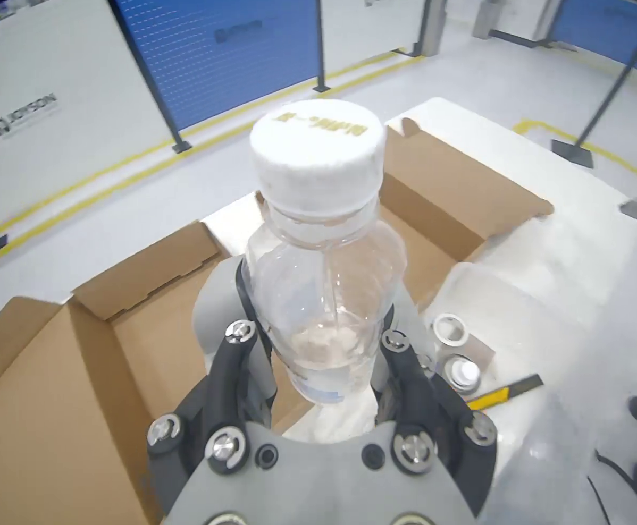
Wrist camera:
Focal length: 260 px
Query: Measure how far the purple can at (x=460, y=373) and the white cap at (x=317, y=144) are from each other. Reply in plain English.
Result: Best guess: 0.25 m.
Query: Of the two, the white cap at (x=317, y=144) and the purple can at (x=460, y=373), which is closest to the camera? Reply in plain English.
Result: the white cap
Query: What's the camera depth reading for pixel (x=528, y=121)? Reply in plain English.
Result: The camera is 2.05 m from pixel (x=528, y=121).
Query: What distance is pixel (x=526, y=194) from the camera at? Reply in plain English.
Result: Roughly 0.51 m.
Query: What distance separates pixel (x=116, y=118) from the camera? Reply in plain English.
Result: The camera is 1.72 m from pixel (x=116, y=118).
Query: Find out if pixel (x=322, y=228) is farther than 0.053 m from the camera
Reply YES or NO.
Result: YES.
